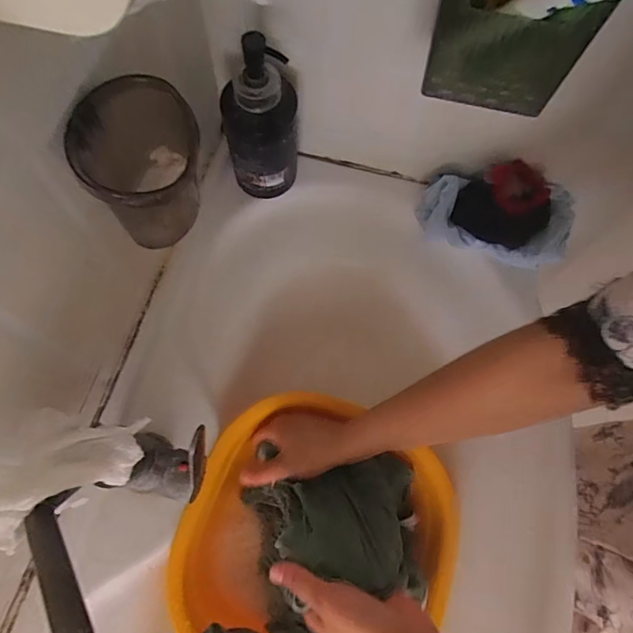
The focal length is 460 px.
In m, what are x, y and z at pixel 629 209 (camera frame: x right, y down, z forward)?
(0.360, -0.123, 0.541)

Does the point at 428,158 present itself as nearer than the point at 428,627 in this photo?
No

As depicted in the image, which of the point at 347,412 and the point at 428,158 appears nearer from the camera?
the point at 347,412

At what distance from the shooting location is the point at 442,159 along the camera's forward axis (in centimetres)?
55.3

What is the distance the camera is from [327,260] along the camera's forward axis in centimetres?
59.6

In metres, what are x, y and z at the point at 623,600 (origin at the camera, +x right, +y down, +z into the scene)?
(0.266, 0.246, 0.397)

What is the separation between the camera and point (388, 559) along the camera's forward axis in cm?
38.5

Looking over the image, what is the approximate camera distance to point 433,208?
55.3cm

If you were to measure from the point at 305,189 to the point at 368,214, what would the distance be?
0.286ft

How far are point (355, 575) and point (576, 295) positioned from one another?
49.7 cm

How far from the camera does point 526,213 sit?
57.0 centimetres

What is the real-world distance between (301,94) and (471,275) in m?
0.293

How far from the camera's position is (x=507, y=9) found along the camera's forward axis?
318 mm

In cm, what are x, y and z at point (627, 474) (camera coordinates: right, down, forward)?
(30.5, 15.5, 45.3)

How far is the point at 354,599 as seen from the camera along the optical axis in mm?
336

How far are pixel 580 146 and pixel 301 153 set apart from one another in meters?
0.319

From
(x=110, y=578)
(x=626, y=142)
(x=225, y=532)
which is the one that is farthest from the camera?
(x=225, y=532)

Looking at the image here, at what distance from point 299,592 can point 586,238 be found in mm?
524

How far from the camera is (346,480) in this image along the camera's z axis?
460mm

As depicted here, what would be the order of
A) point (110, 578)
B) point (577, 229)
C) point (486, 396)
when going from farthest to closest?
point (577, 229) → point (110, 578) → point (486, 396)

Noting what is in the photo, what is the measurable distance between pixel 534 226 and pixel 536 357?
0.929 feet

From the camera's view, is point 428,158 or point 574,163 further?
point 428,158

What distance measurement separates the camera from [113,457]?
30.3 centimetres
